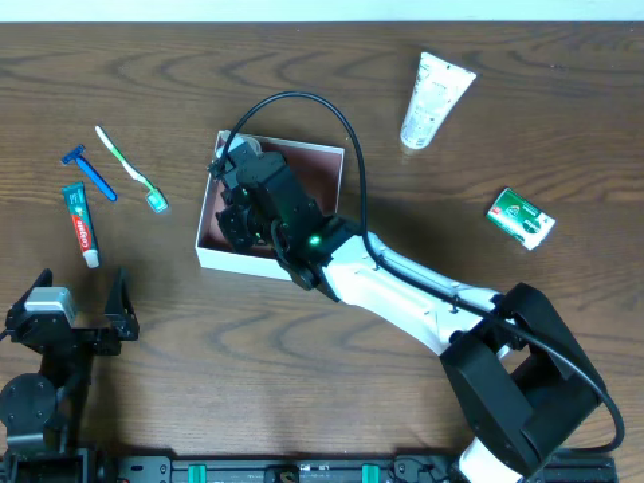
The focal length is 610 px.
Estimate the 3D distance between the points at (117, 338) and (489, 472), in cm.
43.4
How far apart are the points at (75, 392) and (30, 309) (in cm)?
11.8
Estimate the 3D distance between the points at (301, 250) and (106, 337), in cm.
24.3
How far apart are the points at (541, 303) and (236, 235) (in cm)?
40.0
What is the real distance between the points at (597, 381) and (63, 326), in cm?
53.0
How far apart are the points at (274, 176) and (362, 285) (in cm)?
15.1
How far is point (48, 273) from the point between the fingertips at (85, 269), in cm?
4.6
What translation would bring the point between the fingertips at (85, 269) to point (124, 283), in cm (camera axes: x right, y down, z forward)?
5.1, 1.7, -1.2
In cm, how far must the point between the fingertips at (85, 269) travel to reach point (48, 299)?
6.1
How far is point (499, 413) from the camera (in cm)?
45.1
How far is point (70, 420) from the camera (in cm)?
66.3
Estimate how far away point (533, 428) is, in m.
0.460
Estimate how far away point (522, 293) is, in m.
0.472
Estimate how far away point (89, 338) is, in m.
0.683
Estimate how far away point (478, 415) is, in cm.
47.8
